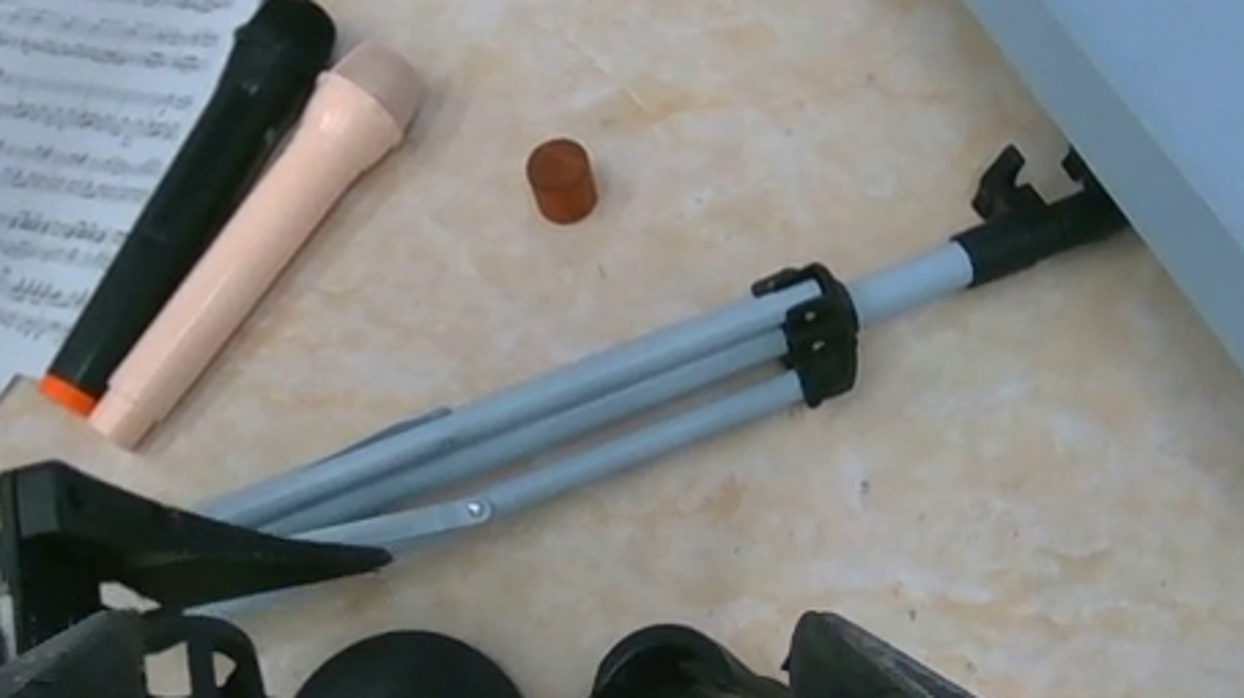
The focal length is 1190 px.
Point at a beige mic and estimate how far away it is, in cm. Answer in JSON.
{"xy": [346, 135], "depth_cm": 57.0}
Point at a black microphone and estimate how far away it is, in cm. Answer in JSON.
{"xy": [280, 47], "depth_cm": 59.4}
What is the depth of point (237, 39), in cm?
60.4
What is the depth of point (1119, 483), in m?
0.47
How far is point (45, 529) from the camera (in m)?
0.31
